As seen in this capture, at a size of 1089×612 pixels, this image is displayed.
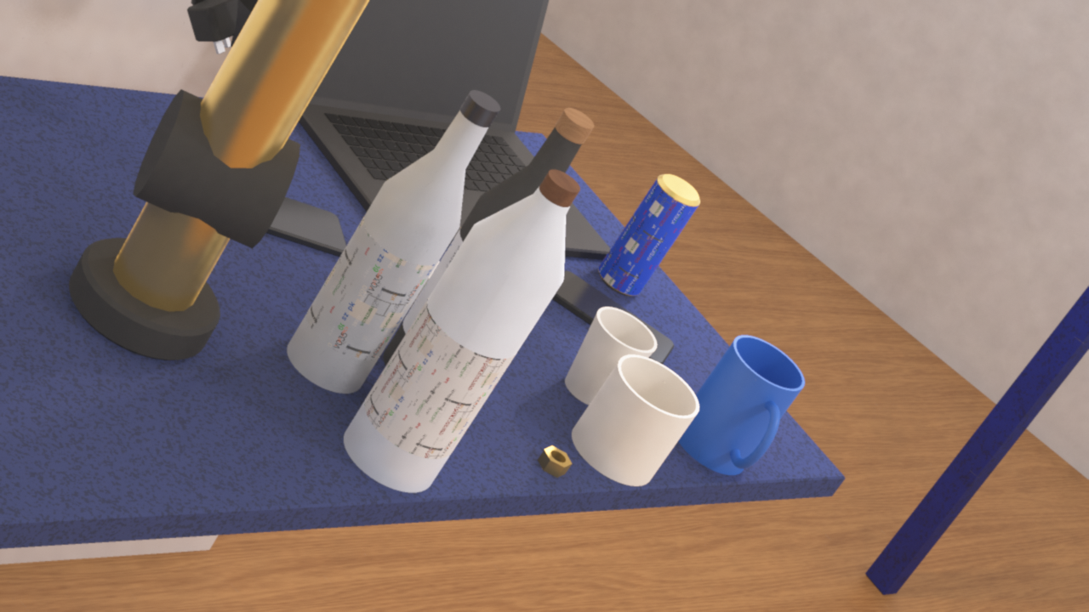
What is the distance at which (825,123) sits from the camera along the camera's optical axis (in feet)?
16.809

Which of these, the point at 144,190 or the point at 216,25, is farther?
the point at 216,25

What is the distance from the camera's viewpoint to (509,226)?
1.970 meters

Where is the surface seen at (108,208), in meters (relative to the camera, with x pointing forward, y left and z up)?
(2.194, 0.397, 0.089)

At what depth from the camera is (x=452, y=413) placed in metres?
2.032

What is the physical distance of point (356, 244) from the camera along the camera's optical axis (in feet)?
6.865

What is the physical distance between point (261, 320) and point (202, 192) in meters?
0.238

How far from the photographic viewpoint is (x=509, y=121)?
275.7cm

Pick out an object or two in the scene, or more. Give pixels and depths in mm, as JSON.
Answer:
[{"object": "bottle", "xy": [389, 258], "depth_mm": 2074}, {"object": "nut", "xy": [554, 461], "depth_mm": 2217}]

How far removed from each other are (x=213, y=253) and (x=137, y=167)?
29.4 cm

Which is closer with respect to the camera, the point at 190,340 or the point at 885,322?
the point at 190,340

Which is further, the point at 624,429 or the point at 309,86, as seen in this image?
the point at 624,429

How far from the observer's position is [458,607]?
3.455 metres

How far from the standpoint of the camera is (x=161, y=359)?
2.036m

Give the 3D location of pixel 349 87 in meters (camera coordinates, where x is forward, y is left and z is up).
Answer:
(2.582, 0.209, 0.234)

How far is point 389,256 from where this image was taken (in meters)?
2.073

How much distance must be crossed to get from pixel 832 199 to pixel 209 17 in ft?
9.751

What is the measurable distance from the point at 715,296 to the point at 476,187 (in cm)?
220.4
